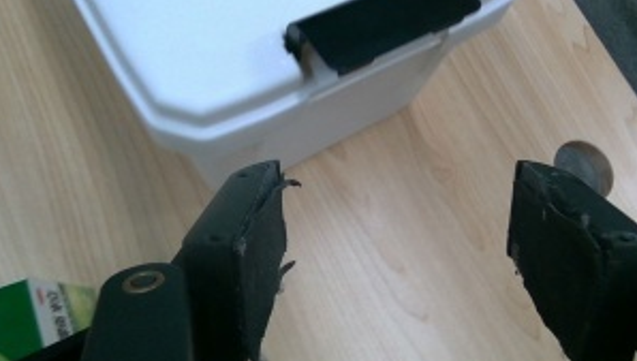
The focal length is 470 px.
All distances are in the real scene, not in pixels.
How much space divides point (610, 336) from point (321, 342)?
22.7 cm

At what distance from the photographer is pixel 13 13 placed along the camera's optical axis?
31.8cm

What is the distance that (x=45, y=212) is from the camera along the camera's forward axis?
285 millimetres

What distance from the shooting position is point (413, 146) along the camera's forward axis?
1.053ft

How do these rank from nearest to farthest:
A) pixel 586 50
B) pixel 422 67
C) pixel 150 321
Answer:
pixel 150 321 → pixel 422 67 → pixel 586 50

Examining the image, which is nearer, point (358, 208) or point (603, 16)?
point (358, 208)

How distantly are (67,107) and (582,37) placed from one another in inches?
15.31

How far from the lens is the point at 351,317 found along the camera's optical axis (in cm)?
28.5

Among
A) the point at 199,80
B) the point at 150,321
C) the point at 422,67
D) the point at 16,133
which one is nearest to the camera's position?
the point at 150,321

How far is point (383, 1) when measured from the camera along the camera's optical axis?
0.547 feet

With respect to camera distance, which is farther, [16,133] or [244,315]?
[16,133]

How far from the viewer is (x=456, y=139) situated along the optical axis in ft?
1.069

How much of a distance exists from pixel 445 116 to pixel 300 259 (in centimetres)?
14.6

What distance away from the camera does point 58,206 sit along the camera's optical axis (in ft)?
0.940

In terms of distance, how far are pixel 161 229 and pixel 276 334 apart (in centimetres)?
9.3

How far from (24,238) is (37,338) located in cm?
10.3

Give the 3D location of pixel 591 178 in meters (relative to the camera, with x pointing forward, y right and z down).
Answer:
(0.331, 0.205, -0.001)

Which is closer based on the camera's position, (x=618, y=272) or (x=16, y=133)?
(x=618, y=272)

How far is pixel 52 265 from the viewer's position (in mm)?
277

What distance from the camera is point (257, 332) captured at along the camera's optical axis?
0.261 feet

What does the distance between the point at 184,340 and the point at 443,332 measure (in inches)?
10.22

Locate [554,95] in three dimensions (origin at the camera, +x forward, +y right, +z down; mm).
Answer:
(346, 185, -67)

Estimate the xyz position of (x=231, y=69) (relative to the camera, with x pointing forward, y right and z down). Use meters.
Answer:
(0.164, -0.030, -0.039)
